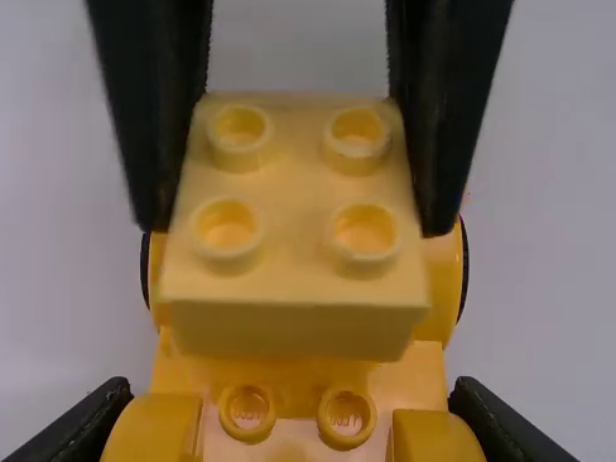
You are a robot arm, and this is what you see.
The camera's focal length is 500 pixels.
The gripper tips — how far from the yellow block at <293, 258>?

About 44 mm from the yellow block at <293, 258>.

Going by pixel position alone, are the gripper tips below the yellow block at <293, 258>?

Yes.

